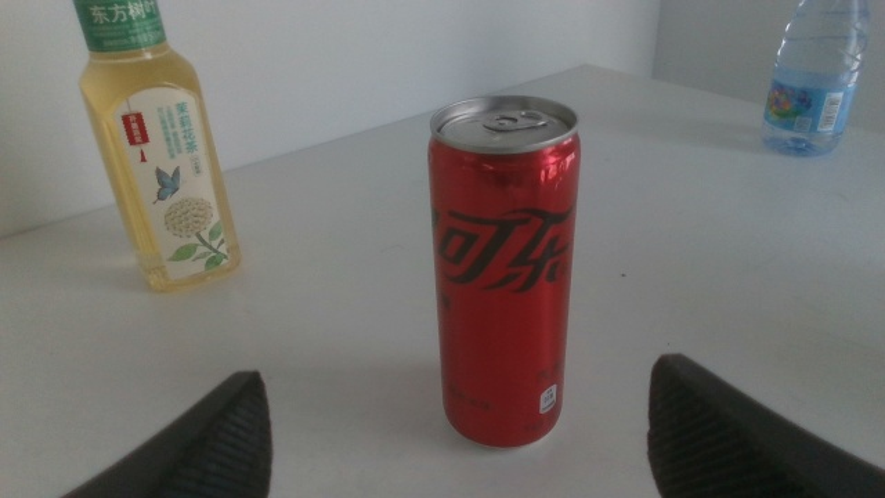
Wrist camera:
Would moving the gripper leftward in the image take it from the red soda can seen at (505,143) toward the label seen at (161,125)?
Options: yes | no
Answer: yes
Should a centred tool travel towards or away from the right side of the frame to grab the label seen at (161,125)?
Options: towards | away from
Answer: away from
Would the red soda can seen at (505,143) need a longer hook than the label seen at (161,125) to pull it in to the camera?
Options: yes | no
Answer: no
